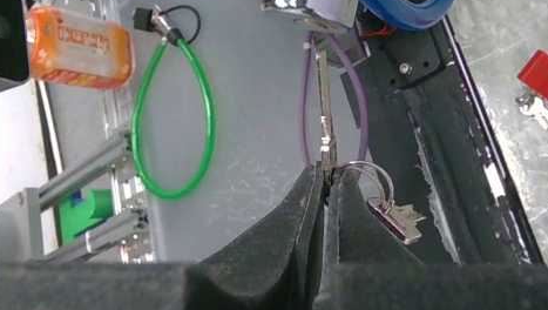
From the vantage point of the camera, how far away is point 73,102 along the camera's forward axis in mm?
2698

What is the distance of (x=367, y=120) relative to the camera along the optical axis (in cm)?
52.7

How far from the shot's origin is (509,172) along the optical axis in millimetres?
432

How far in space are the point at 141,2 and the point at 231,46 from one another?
241mm

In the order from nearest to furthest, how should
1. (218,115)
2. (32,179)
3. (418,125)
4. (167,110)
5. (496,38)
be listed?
1. (496,38)
2. (418,125)
3. (218,115)
4. (167,110)
5. (32,179)

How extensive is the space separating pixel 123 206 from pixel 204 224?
19.0 cm

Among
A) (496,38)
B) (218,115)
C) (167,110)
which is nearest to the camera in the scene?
(496,38)

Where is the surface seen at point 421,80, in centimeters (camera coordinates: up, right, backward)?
(7.4, 14.7, -49.0)

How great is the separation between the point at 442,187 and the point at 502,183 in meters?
0.06

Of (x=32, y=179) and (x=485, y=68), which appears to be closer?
(x=485, y=68)

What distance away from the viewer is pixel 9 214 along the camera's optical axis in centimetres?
95.4

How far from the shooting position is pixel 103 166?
0.84m

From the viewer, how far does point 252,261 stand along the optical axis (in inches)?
3.22

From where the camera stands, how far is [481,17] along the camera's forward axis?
45.4cm

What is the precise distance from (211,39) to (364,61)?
0.26 meters

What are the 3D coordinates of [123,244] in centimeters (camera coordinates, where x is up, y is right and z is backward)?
(-13.1, -21.8, -80.7)

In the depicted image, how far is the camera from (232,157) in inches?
26.22

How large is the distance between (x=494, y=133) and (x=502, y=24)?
10.2cm

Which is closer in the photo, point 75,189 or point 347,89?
point 347,89

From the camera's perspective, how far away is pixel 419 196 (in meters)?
0.48

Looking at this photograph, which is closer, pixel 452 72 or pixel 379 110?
pixel 452 72

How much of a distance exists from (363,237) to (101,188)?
0.84 metres

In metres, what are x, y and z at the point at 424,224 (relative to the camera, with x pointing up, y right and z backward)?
(-0.067, 0.145, -0.481)
